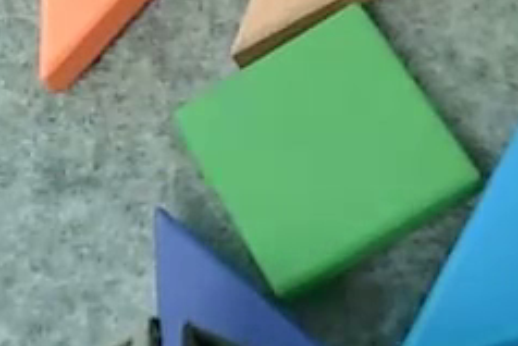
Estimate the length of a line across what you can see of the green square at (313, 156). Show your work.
Actual span ≈ 3.4 cm
Endpoints: (228, 208), (420, 92)
Span in the image = √((420 - 228)² + (208 - 92)²) = 224 px
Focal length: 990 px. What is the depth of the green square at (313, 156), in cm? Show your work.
Distance = focal length · actual span / span in the image = 990 · 3.4 / 224 = 15.0 cm
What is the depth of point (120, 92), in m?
0.168
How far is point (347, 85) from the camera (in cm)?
14.9
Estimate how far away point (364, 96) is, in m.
0.149
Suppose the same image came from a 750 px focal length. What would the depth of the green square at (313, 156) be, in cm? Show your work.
Distance = focal length · actual span / span in the image = 750 · 3.4 / 224 = 11.4 cm
